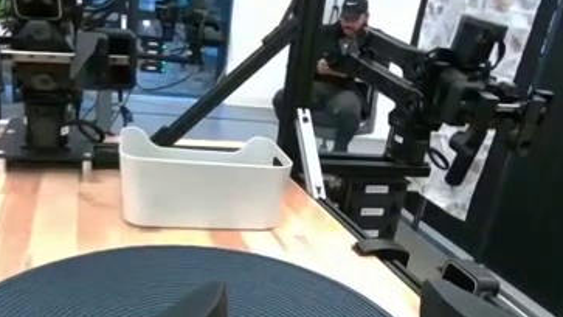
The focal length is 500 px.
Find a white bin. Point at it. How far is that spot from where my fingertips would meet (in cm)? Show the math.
Where the fingertips would meet: at (329, 306), depth ≈ 11.0 cm
White bin: at (191, 188), depth ≈ 55.6 cm
Ahead = object depth - fingertip depth = 55.6 - 11.0 = 44.6 cm
Right of the fingertips ≈ -11.1 cm
Down from the fingertips ≈ -5.1 cm
Total distance = √(ahead² + right² + down²) = √(44.6² + (-11.1)² + (-5.1)²) = 46.2 cm
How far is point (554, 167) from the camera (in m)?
2.167
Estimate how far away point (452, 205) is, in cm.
286.5
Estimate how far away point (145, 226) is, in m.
0.567
